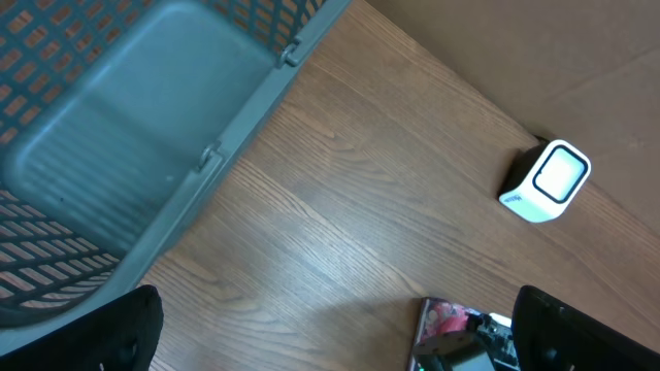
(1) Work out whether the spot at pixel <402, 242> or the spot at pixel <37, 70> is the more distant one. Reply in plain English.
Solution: It's the spot at pixel <402, 242>.
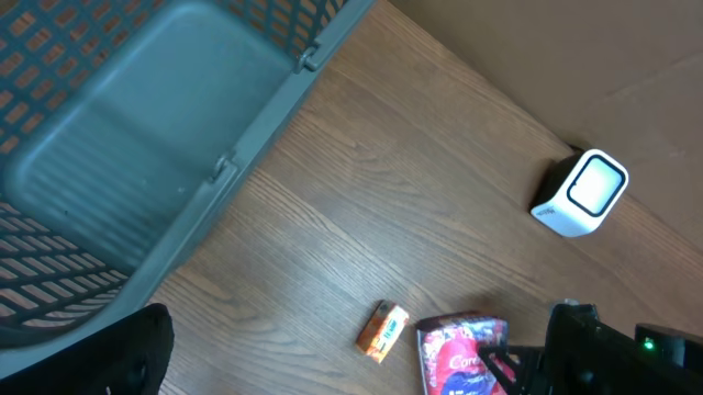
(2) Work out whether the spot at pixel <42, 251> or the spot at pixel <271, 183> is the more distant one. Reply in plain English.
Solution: It's the spot at pixel <271, 183>.
